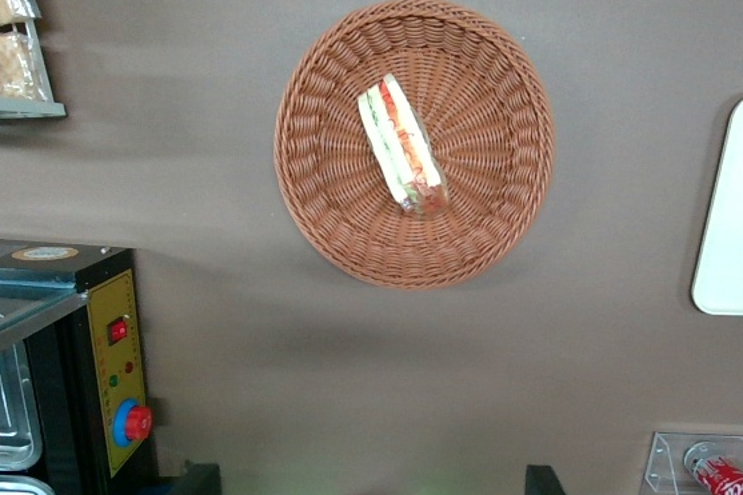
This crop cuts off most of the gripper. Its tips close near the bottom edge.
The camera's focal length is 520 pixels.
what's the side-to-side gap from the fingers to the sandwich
right: 0.1 cm
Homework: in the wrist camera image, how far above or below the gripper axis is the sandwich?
up: 15.2 cm
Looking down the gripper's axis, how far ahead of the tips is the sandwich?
36.3 cm
